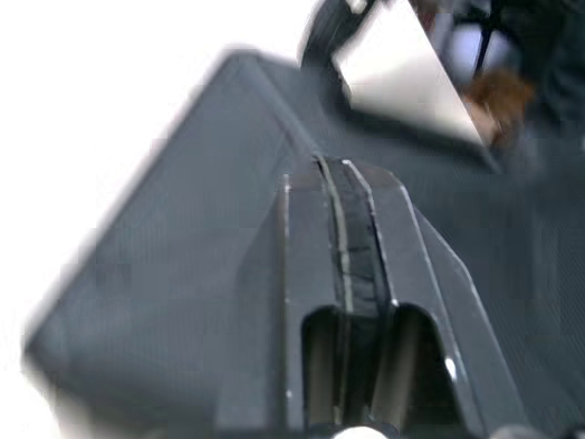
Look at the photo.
### what depth is the surface at (x=364, y=346) at
Use meters. Digits only.
0.061

### What's the distance to the surface at (x=308, y=202) from the camera position? Use meters. Digits only.
0.068

### Please estimate how far the surface at (x=364, y=346) lies from the surface at (x=399, y=227). Use meters. Digits only.
0.018

### Distance of the surface at (x=300, y=245) from camera < 0.1 m? Return a boolean.
True

### please estimate depth for the surface at (x=399, y=227)
Use meters. Digits only.
0.066

### Camera-to-surface at (x=360, y=307) range? Use meters. Digits only.
0.058

